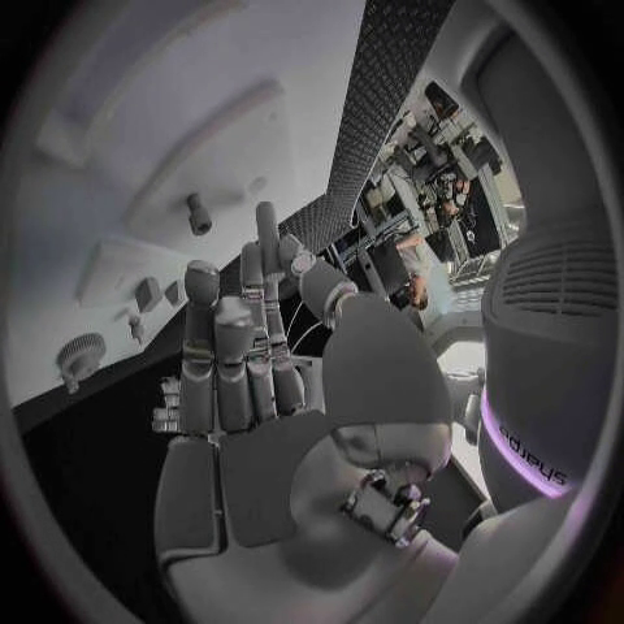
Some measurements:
Q1. If I'm looking through this camera, how far away is the small peg located at [199, 215]?
A1. ~8.5 cm.

Q2. How much deeper does point [237, 183] sit in the image than point [196, 144]?
A2. ~4.5 cm.

Q3. At what distance from the camera does point [445, 352] appear?
A3. ~244.9 cm.

Q4. From the camera, how far is point [440, 190]?
A4. ~190.7 cm.

Q5. If I'm looking through this camera, how far away is point [433, 311]?
A5. ~304.7 cm.

